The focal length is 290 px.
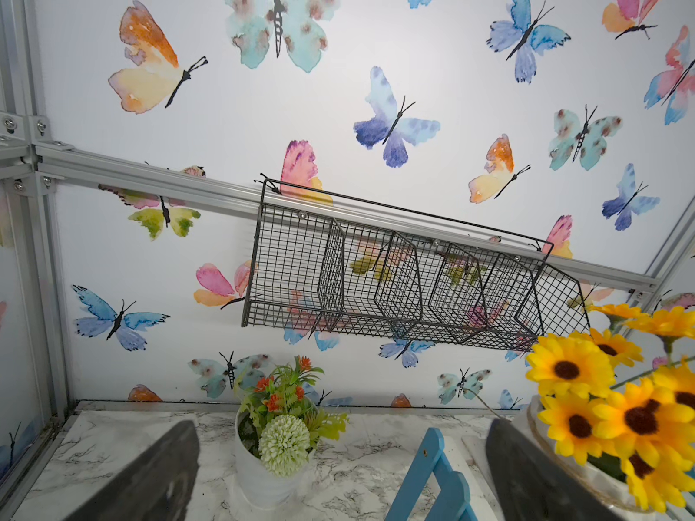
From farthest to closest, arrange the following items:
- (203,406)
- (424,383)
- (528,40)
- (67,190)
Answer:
1. (424,383)
2. (203,406)
3. (528,40)
4. (67,190)

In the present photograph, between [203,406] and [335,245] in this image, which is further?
[203,406]

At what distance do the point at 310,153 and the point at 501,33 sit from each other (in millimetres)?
333

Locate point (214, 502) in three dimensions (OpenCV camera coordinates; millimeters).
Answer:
(-197, 334, 417)

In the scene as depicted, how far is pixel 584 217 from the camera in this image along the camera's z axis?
2.061 ft

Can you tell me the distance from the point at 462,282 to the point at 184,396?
591mm

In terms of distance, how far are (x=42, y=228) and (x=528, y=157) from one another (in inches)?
30.45

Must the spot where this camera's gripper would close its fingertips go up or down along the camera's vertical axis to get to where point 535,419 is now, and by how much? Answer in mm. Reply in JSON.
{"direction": "down", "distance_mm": 63}

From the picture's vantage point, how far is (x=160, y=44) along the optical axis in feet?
1.185

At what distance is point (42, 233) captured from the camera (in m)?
0.387

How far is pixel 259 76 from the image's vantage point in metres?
0.399

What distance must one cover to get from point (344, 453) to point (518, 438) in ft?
1.817

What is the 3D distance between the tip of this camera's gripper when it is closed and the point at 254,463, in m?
0.365

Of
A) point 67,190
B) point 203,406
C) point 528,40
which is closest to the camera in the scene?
point 67,190

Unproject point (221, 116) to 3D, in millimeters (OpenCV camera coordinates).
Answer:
(-176, -187, 403)

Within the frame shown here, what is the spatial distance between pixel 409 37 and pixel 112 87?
1.324ft

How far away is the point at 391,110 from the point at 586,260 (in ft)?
1.840

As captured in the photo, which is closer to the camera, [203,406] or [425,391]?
[203,406]

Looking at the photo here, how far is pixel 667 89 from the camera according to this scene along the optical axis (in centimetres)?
56.1

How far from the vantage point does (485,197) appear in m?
0.555

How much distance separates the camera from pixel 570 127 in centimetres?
54.3

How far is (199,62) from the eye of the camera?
37.7 cm

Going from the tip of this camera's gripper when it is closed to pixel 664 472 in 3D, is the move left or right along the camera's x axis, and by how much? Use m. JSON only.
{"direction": "right", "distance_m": 0.163}

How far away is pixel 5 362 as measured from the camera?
0.386 meters

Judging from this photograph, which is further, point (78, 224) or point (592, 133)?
point (592, 133)

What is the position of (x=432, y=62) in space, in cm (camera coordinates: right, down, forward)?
(12.6, -27.6, 44.6)

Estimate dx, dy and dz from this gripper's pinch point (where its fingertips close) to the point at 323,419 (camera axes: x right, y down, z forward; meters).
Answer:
(-0.032, 0.165, 0.327)
